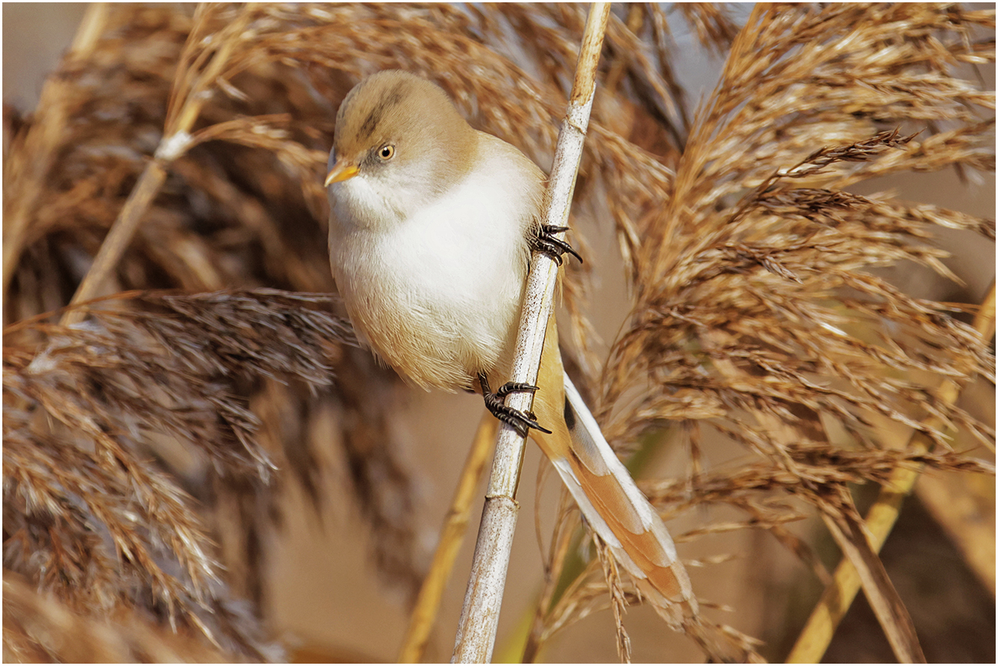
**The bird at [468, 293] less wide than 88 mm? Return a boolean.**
True

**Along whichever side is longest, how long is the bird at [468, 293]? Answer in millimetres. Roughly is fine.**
136 mm

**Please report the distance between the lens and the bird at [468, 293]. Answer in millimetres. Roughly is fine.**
165 mm

